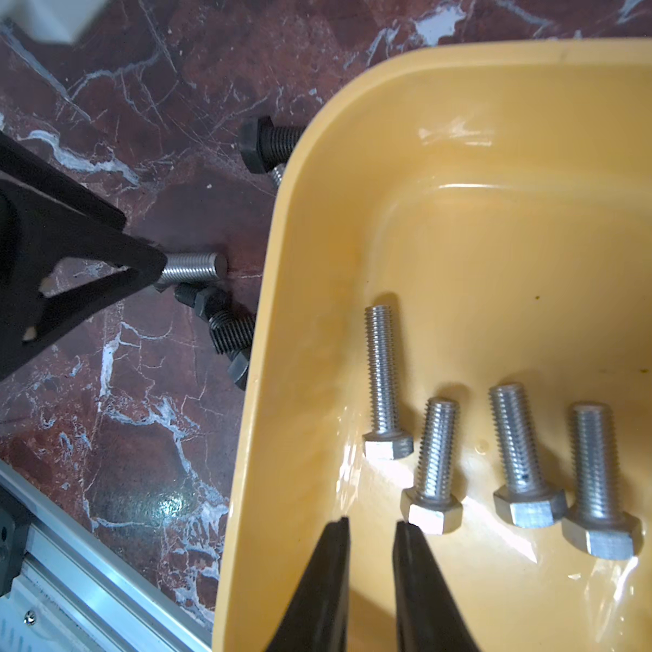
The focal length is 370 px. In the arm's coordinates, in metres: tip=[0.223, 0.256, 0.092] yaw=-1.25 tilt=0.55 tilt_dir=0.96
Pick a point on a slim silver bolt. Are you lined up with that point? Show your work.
Slim silver bolt: pixel (387, 442)
Spot straight below the gripper: (424, 449)
Error right in the image ≈ -0.016 m
Error up in the image ≈ 0.003 m
Image right, in the arm's axes = (cos(yaw), sin(yaw)) = (cos(-1.25), sin(-1.25)) = (0.315, -0.949)
Image up, in the arm's axes = (-sin(yaw), cos(yaw)) = (0.949, 0.315)
Move = error right · image right + error up · image up = -0.016 · (0.315, -0.949) + 0.003 · (0.949, 0.315) = (-0.002, 0.016) m
New position = tip + move = (0.223, 0.256) + (-0.002, 0.016) = (0.221, 0.272) m
Length of the move = √((-0.002)² + 0.016²) = 0.016 m
Lined up (within 0.02 m)? 0.016 < 0.02, so yes
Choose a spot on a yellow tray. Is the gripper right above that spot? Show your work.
Yellow tray: pixel (618, 218)
Spot straight below the gripper: (424, 449)
Error right in the image ≈ 0.072 m
Error up in the image ≈ 0.090 m
Image right, in the arm's axes = (cos(yaw), sin(yaw)) = (cos(-1.25), sin(-1.25)) = (0.315, -0.949)
Image up, in the arm's axes = (-sin(yaw), cos(yaw)) = (0.949, 0.315)
Move = error right · image right + error up · image up = 0.072 · (0.315, -0.949) + 0.090 · (0.949, 0.315) = (0.108, -0.040) m
New position = tip + move = (0.223, 0.256) + (0.108, -0.040) = (0.331, 0.216) m
Length of the move = √(0.108² + (-0.040)²) = 0.115 m
Lined up (within 0.02 m)? 0.115 ≥ 0.02, so no
